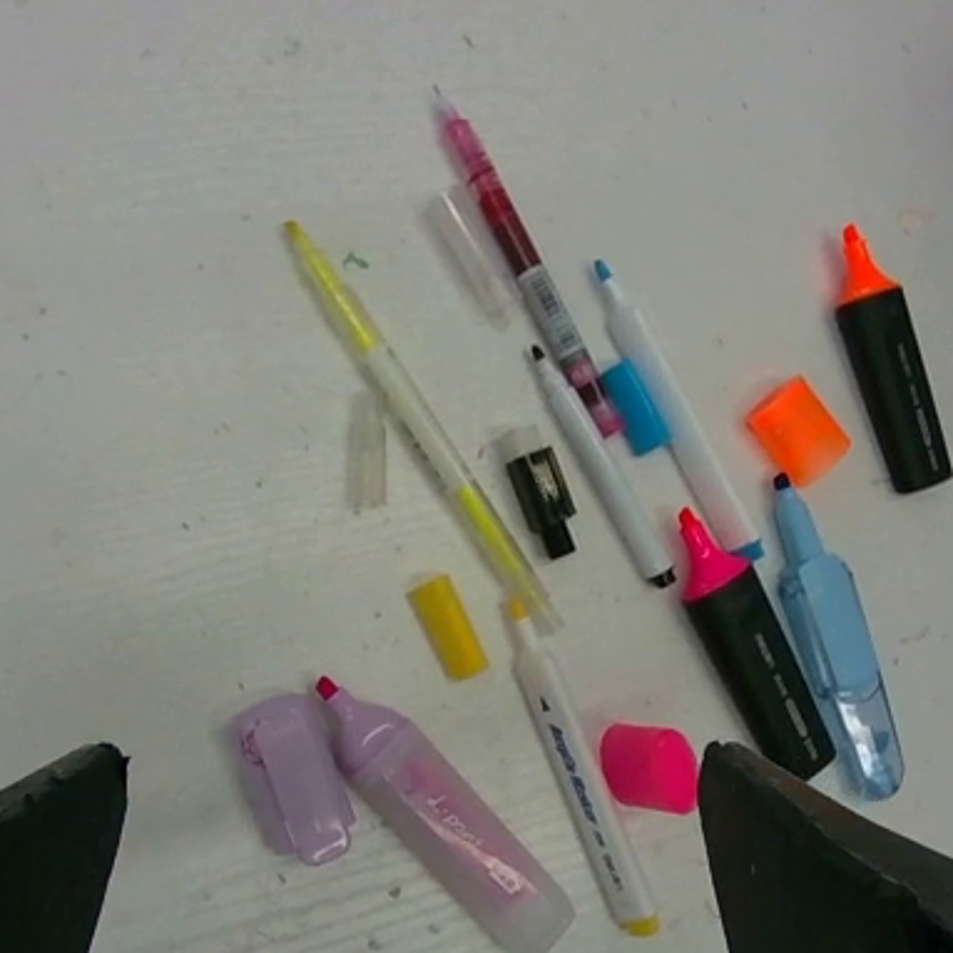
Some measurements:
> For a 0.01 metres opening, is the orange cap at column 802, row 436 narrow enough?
No.
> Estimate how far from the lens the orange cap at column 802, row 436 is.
I'd estimate 0.34 metres.
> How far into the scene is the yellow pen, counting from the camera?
Somewhere near 0.29 metres.
